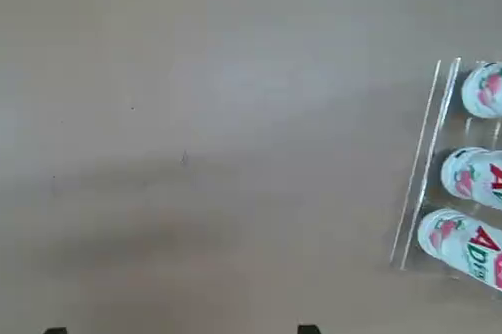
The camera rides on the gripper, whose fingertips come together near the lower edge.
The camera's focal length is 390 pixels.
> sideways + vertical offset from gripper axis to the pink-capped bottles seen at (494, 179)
right by 31.6 cm, up by 3.9 cm
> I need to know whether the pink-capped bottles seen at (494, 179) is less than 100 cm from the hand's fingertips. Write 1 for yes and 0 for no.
1
